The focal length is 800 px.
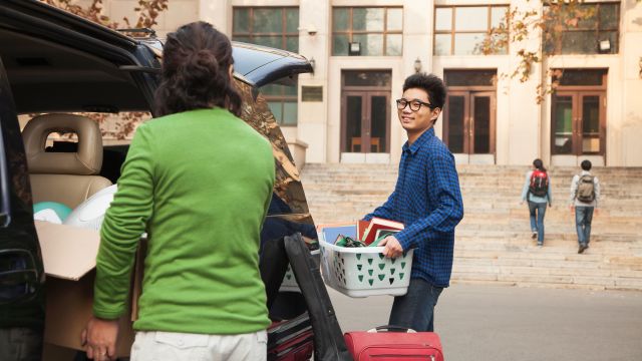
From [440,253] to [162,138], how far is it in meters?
2.10

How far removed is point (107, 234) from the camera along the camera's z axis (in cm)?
230

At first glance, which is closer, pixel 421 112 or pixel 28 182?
pixel 28 182

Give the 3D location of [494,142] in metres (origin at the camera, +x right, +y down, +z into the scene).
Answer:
(6.61, -1.44, 30.64)

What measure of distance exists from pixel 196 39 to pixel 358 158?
2872 centimetres

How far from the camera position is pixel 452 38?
102ft

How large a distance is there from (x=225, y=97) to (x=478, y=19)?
29.8 metres

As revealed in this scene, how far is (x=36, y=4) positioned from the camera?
8.76 feet

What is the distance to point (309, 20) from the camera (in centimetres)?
3081

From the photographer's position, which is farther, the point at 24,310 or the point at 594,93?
the point at 594,93

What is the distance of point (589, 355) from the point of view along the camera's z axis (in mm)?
7223

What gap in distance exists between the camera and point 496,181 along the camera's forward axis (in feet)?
77.6

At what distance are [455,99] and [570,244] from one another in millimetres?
14869

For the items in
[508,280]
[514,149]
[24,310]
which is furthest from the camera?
[514,149]

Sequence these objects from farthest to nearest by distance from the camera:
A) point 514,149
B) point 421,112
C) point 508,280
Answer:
1. point 514,149
2. point 508,280
3. point 421,112

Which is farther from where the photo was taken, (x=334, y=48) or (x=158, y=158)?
(x=334, y=48)

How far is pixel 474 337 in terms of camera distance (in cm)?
801

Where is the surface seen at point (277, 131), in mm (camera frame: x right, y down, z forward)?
(-211, -235, 3881)

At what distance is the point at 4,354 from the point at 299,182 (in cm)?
189

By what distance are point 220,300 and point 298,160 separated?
23.1 meters

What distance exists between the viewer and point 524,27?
1719cm

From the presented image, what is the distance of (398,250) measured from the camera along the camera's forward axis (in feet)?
12.3

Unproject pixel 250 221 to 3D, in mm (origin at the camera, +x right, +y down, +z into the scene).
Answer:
(-212, 122, 2410)
